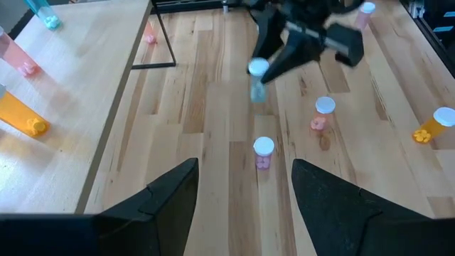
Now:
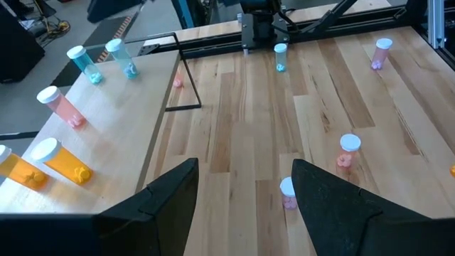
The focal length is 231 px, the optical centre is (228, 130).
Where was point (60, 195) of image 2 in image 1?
[10, 149]
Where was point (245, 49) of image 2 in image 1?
[225, 6]
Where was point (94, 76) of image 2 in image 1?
[50, 20]
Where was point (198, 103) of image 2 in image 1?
[173, 61]
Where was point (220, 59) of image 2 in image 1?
[198, 15]
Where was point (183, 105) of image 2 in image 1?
[156, 63]
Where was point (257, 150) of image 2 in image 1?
[233, 111]
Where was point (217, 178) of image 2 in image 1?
[190, 138]
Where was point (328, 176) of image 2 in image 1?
on the gripper
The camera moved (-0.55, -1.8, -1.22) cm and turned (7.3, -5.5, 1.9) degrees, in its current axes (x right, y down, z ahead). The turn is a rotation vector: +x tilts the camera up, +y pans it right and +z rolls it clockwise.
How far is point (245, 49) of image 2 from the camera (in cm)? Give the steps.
Match in image 1: (225, 6)
Lens distortion: small
Corrected for the turn = (225, 6) rotated by (-7.3, 5.5, -1.9) degrees = (243, 41)
Parallax in y = 41 - 49 = -8 px, too small to triangulate
Estimated depth: about 61.2 cm
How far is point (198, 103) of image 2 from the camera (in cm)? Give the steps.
Match in image 1: (173, 61)
Lens distortion: small
Corrected for the turn = (173, 61) rotated by (-7.3, 5.5, -1.9) degrees = (196, 94)
Parallax in y = 94 - 103 = -9 px, too small to triangulate
Estimated depth: about 53.6 cm
